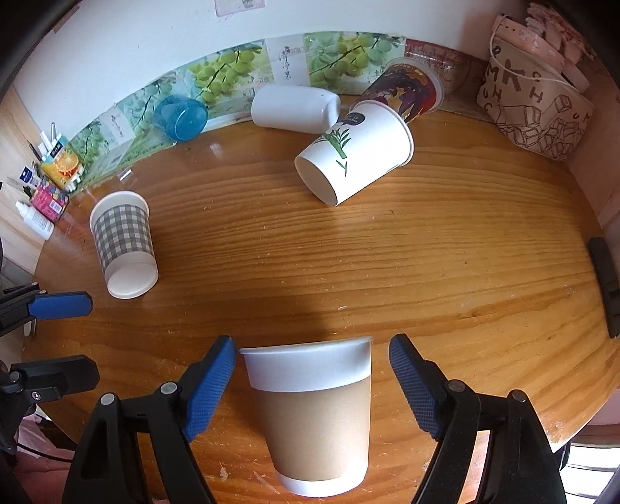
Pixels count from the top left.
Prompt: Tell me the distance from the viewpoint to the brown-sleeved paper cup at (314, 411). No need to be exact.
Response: roughly 88 mm

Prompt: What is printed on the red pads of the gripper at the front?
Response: The pads are blue, not red, and no print is visible on them.

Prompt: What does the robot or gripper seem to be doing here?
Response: It seems to be picking up or placing a paper cup on the table.

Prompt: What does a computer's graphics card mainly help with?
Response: Producing images for the screen

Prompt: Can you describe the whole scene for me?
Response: Several cups with different looks are spread over a wooden table, some of them lying on their sides. A gripper with blue pads is around a cup at the front, and part of another gripper shows at the left. Behind the cups are a strip with pictures of green fruit, some small bottles and packages, and a printed bucket-like container.

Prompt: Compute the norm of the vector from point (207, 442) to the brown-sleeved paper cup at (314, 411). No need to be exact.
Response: roughly 118 mm

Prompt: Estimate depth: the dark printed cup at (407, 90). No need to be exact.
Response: roughly 186 mm

